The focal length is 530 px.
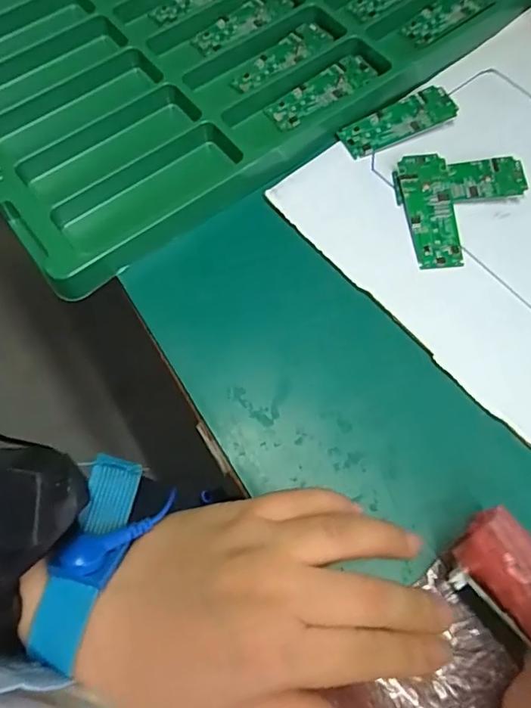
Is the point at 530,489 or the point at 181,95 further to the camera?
the point at 181,95

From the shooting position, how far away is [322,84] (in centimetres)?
34.3

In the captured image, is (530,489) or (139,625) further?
(530,489)

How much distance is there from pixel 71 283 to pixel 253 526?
15.8cm

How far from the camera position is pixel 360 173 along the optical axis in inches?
12.73

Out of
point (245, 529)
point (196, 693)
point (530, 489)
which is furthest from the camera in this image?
point (530, 489)

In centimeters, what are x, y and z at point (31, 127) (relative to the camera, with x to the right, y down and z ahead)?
(-14.9, -14.4, 34.0)

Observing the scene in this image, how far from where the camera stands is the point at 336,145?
330 mm

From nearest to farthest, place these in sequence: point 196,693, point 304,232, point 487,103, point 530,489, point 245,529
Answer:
point 196,693, point 245,529, point 530,489, point 304,232, point 487,103

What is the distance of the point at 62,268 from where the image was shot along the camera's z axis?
0.280m

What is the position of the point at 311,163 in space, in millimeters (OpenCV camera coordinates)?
(28, -116, 326)

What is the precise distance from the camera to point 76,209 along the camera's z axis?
307 mm

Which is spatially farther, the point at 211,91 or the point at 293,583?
the point at 211,91

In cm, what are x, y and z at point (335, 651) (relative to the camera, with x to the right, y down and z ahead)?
(2.6, 11.1, 19.9)

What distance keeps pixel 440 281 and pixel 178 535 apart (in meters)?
0.189

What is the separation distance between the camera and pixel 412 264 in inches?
11.72

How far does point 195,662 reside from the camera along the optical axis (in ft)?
0.627

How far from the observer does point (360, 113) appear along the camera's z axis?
1.096ft

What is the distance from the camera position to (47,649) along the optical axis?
20.1cm

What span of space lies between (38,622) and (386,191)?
278 mm

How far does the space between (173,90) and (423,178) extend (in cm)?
16.6

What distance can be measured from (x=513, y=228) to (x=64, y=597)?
0.956 ft

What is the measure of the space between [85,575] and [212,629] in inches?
2.03
